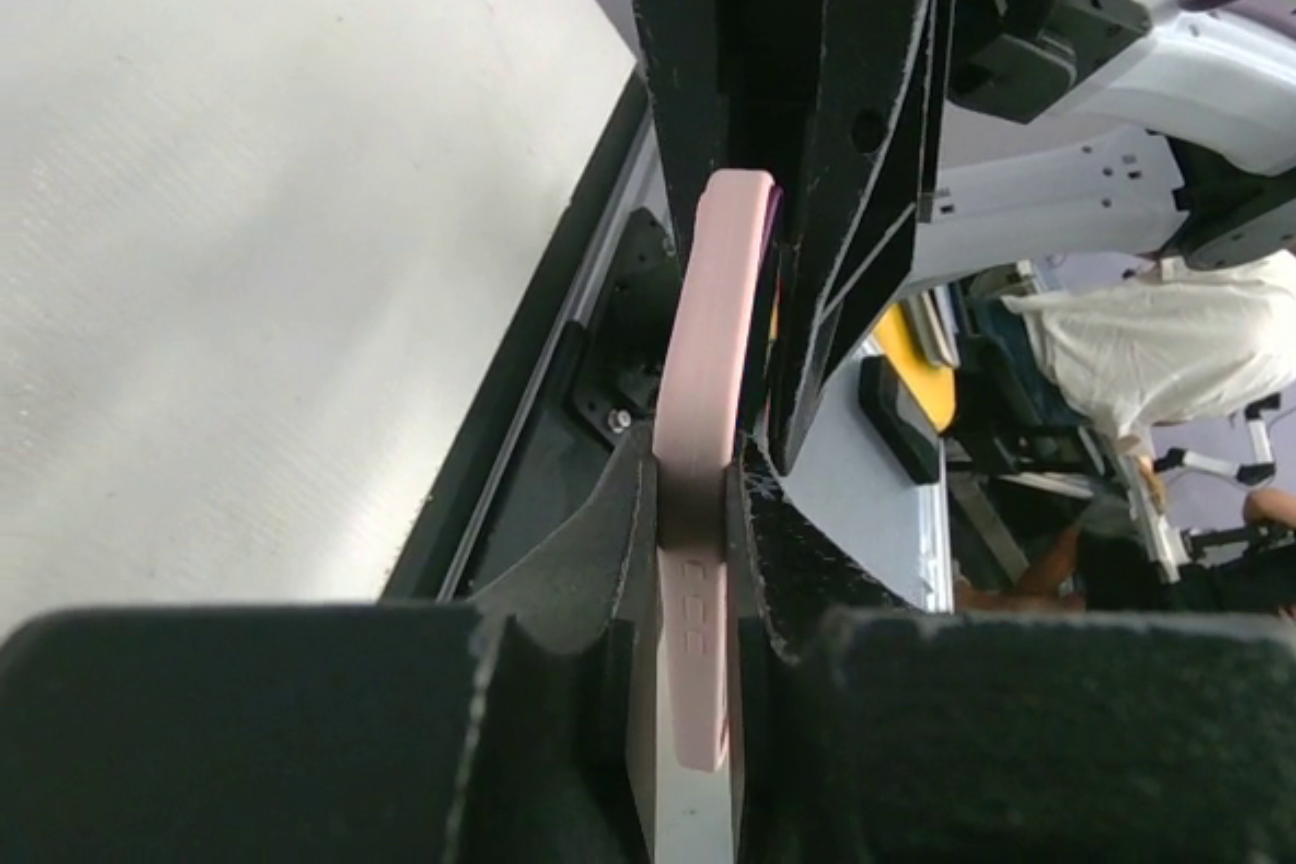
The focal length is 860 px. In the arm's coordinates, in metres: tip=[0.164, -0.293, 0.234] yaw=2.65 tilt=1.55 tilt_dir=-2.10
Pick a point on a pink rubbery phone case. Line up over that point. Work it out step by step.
Pink rubbery phone case: pixel (697, 403)
Spot straight below the gripper: (74, 664)
Gap right in the image ≈ -0.018 m, ignoring height (the point only appears right of the landing spot because of the viewpoint)
Gap up in the image ≈ -0.004 m
Image right, in the arm's axes = (cos(yaw), sin(yaw)) = (cos(2.65), sin(2.65)) = (-0.882, 0.472)
Image up, in the arm's axes = (-sin(yaw), cos(yaw)) = (-0.472, -0.882)
Move = gap right × image right + gap up × image up = -0.018 × (-0.882, 0.472) + (-0.004) × (-0.472, -0.882) = (0.018, -0.005) m
New position = tip + move = (0.164, -0.293) + (0.018, -0.005) = (0.182, -0.298) m
Length of the move = √(0.018² + (-0.005)²) = 0.019 m
Lined up already (within 0.02 m)? 0.019 < 0.02, so yes
